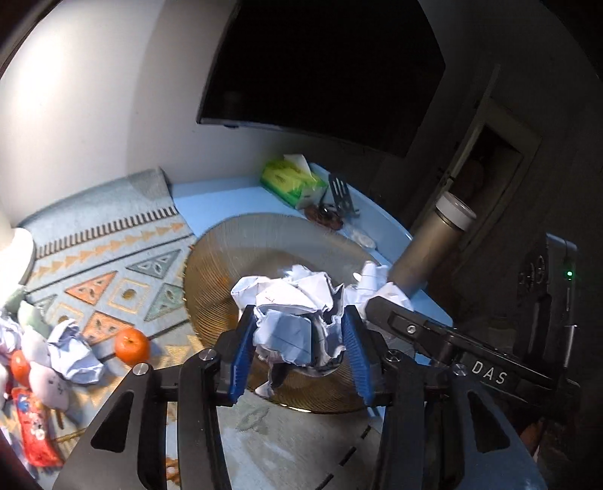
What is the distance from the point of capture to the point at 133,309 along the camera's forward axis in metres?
0.210

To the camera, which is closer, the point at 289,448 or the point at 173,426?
the point at 173,426

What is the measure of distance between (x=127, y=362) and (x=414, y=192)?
6.270ft

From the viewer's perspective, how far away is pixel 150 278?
0.822 ft

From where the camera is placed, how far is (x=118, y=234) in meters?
0.274

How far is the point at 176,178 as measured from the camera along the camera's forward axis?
409 millimetres

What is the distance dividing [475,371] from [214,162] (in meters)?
0.524

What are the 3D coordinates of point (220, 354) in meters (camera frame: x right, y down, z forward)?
(-0.029, 0.038, 0.077)

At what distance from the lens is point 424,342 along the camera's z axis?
11.1 centimetres

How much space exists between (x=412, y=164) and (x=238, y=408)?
1467 millimetres

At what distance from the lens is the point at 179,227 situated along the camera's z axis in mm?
337

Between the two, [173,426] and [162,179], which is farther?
[162,179]

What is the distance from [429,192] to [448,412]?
6.342 ft

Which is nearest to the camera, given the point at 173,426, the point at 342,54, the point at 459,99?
the point at 173,426

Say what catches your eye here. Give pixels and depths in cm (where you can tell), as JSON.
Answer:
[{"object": "tangerine", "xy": [130, 344], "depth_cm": 15.9}, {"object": "dark monitor", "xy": [319, 63], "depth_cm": 32.1}, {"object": "amber ribbed glass plate", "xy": [210, 271]}, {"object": "crumpled paper ball", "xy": [286, 297], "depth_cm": 12.4}, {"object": "green tissue pack", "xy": [291, 180], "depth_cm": 50.1}, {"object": "red snack packet", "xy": [33, 430]}]

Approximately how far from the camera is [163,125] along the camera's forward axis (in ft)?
1.032

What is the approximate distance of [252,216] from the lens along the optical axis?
0.996 feet

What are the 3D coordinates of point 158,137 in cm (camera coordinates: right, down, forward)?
(-25.2, -20.5, 32.4)
